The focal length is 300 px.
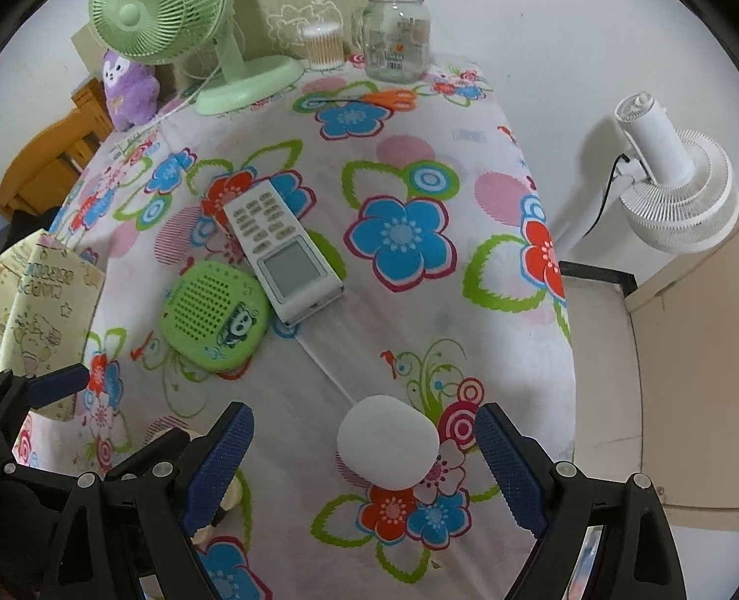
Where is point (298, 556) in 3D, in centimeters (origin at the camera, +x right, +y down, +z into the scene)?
(-4.3, 15.4, 13.0)

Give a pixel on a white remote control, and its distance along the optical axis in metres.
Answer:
(281, 253), 0.194 metres

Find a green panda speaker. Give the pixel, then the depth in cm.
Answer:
(216, 317), 18.9 cm

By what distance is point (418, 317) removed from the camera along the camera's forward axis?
190 millimetres

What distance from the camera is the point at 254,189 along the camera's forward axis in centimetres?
22.3

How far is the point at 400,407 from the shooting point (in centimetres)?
15.3

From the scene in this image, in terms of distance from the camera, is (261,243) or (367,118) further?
(367,118)

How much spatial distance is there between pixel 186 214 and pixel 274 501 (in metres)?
0.26

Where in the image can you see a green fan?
(233, 64)

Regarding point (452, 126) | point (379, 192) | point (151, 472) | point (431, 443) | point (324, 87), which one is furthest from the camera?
point (324, 87)

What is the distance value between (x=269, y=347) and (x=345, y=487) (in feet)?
0.33

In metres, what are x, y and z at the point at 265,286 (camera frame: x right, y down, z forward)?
(-0.066, -0.009, 0.184)

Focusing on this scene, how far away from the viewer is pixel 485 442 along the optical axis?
0.324 feet

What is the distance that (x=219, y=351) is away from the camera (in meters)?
0.18

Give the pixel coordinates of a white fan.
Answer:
(669, 184)

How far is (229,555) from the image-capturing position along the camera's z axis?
12.8 centimetres

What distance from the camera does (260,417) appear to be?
0.17m

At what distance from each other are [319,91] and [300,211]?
8.76 inches

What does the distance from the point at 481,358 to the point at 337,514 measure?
129 mm

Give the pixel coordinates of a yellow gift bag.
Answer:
(37, 302)

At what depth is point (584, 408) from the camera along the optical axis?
0.81m

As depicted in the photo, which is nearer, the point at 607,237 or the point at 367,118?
the point at 367,118

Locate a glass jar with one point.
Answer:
[397,35]
